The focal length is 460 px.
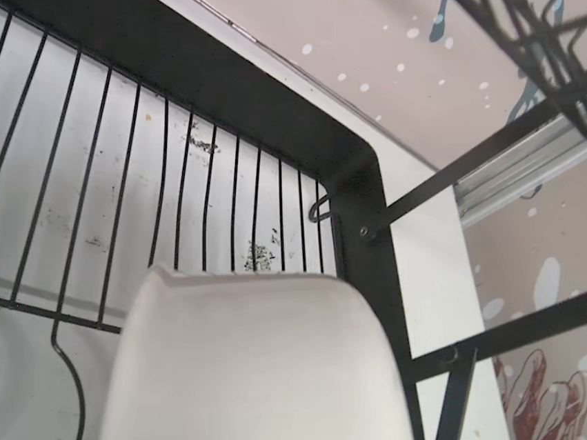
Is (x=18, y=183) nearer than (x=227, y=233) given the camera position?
Yes

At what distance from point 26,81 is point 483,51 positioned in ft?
1.406

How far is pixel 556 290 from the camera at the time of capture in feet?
1.683

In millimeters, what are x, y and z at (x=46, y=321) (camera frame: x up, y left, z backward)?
(-43, 111, -199)

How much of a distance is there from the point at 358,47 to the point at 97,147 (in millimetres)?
312

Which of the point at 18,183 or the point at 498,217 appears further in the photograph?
the point at 498,217

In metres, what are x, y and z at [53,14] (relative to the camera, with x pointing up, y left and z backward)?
(0.103, 0.131, -0.257)

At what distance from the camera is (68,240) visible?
0.739ft

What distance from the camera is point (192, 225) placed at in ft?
0.928

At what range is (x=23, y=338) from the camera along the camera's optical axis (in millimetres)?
191

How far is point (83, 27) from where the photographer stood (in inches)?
10.34

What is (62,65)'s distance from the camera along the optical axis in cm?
27.4

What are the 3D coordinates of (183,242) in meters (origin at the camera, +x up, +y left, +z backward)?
(-0.013, 0.066, -0.272)

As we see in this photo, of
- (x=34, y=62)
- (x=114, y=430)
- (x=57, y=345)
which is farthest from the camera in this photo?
(x=34, y=62)

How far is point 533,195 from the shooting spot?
1.910 feet

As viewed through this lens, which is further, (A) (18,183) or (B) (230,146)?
(B) (230,146)

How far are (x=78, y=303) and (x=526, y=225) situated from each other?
52.2 cm

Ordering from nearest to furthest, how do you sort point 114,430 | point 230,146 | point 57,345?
point 114,430 < point 57,345 < point 230,146

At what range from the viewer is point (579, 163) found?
21.76 inches

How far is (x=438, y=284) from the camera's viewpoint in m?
0.455

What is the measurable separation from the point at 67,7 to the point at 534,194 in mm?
530

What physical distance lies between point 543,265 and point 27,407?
528 millimetres

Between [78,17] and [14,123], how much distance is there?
0.067 m
